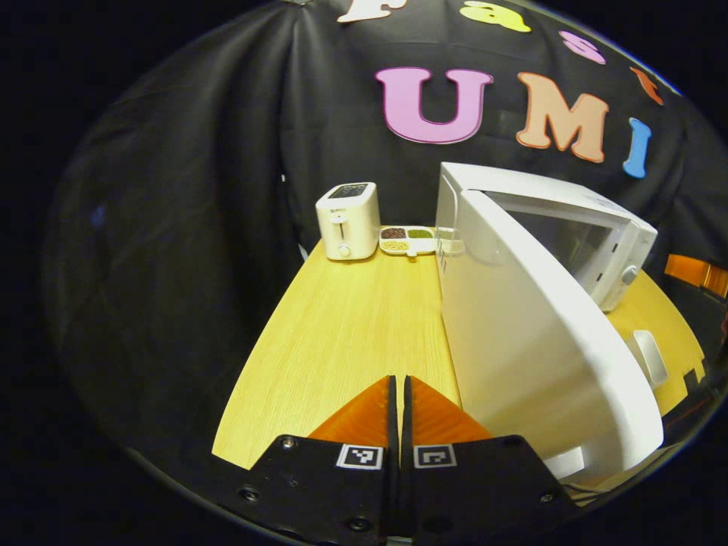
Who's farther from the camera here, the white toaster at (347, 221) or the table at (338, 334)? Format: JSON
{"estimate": "white toaster"}
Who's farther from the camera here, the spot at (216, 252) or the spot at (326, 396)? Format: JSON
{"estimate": "spot at (216, 252)"}
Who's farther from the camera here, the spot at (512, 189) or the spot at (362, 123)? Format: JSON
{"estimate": "spot at (362, 123)"}
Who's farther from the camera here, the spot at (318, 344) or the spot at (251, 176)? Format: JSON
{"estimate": "spot at (251, 176)"}
